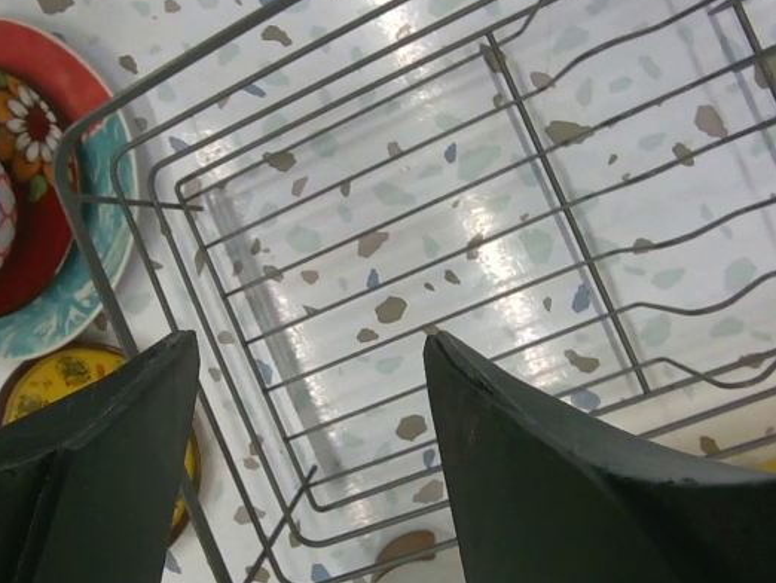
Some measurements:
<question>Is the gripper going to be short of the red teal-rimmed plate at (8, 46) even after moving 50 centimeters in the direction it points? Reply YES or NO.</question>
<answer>NO</answer>
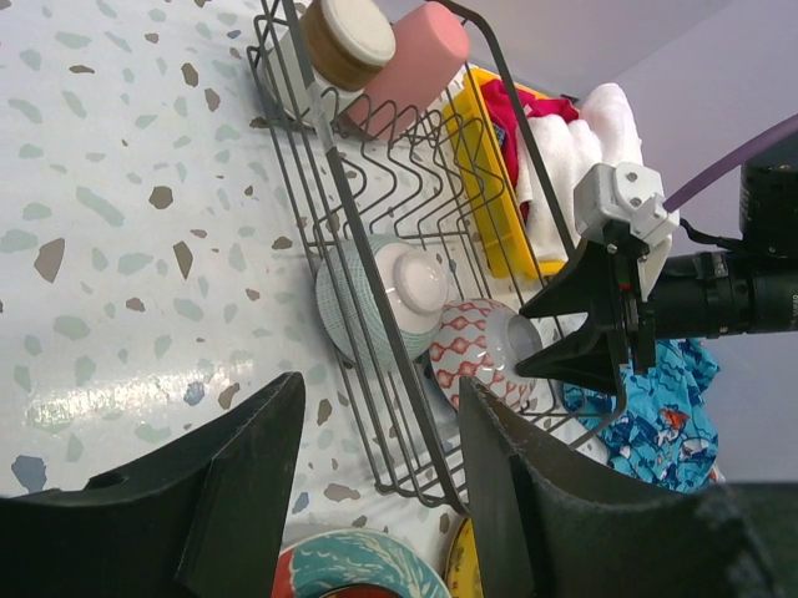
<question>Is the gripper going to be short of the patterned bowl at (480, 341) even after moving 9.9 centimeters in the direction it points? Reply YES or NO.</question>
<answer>YES</answer>
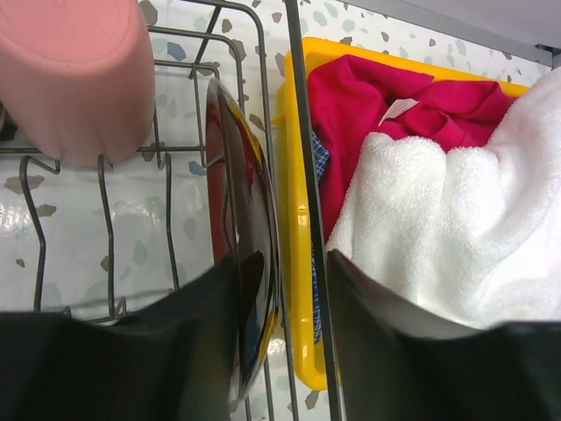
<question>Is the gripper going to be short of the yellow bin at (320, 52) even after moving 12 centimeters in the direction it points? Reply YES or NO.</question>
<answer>YES</answer>
